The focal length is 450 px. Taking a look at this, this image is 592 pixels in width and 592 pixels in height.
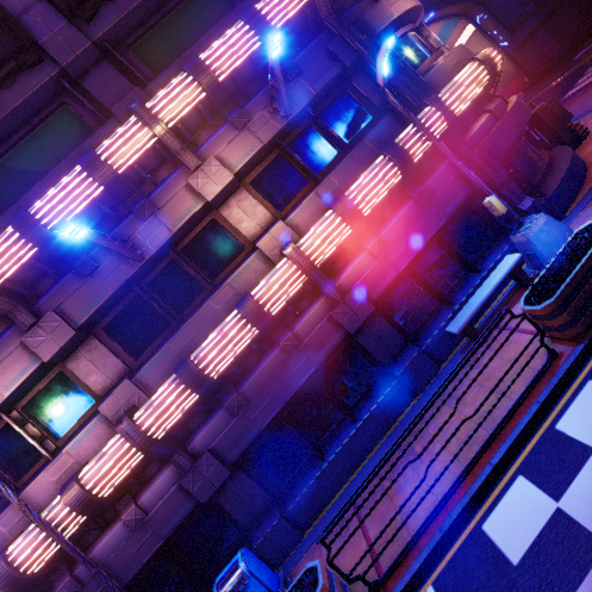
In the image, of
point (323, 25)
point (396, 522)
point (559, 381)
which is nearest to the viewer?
point (559, 381)

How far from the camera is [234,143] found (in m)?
10.9

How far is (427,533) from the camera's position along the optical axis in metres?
7.39

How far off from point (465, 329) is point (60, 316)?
30.0 ft

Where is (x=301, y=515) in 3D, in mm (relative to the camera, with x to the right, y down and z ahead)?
(201, 5013, 11201)

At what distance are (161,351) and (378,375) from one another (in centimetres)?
533

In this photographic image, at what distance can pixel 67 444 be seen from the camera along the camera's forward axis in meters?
11.0

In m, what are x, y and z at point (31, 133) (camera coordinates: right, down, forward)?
(-6.54, -4.11, 11.45)

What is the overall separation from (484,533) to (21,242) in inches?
400

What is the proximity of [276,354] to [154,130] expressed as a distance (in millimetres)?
5856

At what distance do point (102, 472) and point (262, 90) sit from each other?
9.29m

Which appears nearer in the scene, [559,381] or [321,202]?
[559,381]

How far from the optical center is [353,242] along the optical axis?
37.0 ft

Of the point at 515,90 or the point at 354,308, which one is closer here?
the point at 354,308

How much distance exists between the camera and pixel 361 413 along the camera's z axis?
11.4m

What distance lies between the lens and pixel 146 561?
11091mm

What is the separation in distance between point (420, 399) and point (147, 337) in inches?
269

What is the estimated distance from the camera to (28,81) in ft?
35.2

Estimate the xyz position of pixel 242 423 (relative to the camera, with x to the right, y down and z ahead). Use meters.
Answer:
(-1.18, 2.88, 11.10)

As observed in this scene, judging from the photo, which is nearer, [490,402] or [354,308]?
[490,402]

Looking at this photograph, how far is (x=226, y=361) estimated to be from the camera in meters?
10.3

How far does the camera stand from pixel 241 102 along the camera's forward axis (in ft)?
36.3

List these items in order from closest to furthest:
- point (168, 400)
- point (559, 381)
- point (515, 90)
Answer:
point (559, 381)
point (168, 400)
point (515, 90)
